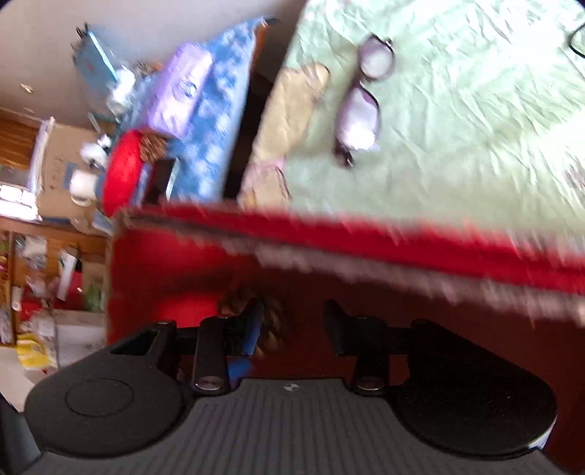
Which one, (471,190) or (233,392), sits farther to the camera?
(471,190)

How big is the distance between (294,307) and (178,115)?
13.84 inches

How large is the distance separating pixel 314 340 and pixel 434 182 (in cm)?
14.9

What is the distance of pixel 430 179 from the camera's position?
17.5 cm

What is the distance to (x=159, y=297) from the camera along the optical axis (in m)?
0.174

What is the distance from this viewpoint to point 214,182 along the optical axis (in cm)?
35.3

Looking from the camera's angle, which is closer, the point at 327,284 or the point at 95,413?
the point at 95,413

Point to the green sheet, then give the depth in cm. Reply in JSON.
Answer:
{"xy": [475, 128], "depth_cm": 15.8}

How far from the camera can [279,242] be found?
74mm

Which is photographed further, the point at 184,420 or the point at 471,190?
the point at 471,190

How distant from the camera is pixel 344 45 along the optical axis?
0.767ft

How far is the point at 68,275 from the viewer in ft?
5.112

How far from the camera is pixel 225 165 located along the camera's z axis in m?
0.364

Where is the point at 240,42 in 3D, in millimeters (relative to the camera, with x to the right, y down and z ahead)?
(-87, -319, 358)

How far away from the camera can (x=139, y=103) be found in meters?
0.605

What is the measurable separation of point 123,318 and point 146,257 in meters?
0.045

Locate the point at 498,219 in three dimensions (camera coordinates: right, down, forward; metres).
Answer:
(0.136, -0.011, 0.143)

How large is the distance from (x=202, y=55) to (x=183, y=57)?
0.036m
